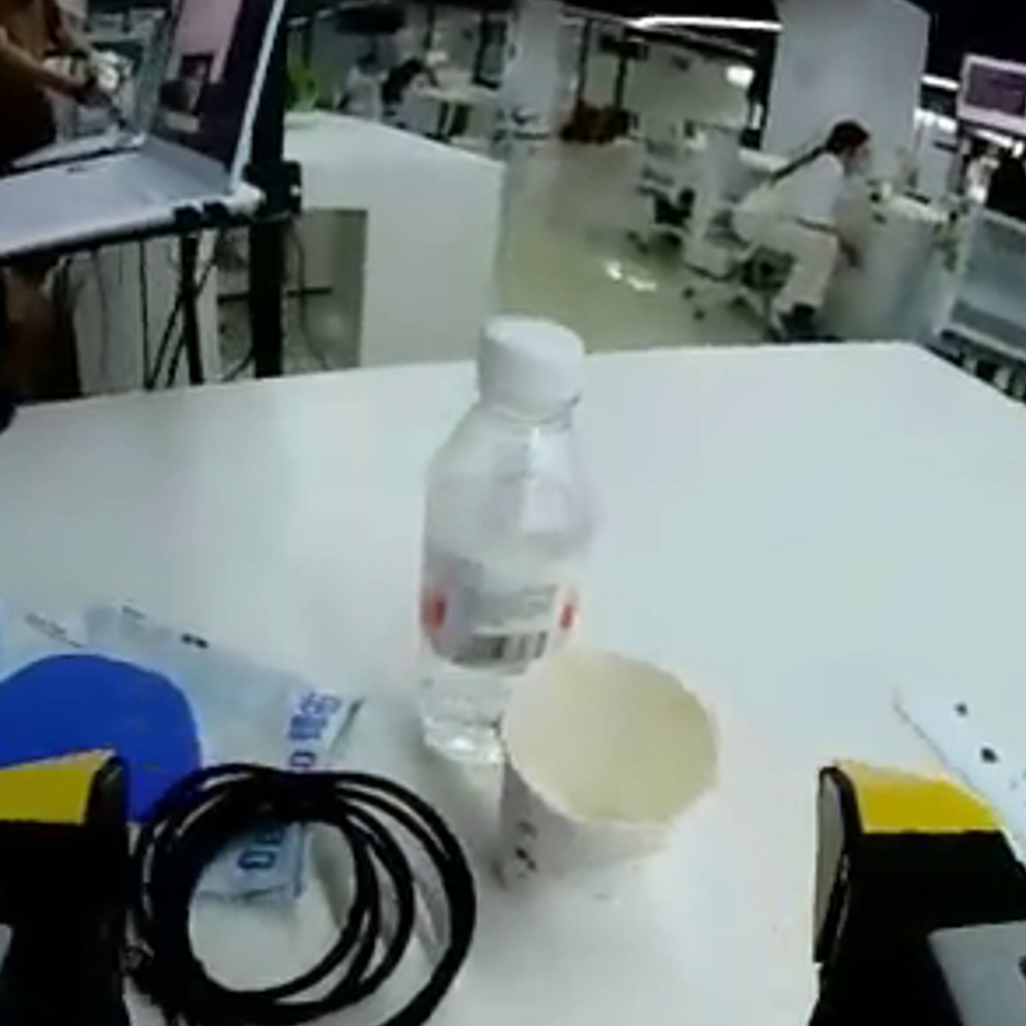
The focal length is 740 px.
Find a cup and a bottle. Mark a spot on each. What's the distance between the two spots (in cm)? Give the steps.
Cup: at (614, 747), depth ≈ 20.9 cm
Bottle: at (505, 513), depth ≈ 22.6 cm
Gap in the image plane ≈ 7.9 cm
Depth gap = 22.6 − 20.9 = 1.7 cm
Distance = √(gap in the image plane² + depth gap²) = √(7.9² + 1.7²) = 8.1 cm
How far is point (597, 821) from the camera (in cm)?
18.5
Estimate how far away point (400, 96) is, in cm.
498.5
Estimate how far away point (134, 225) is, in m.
0.498
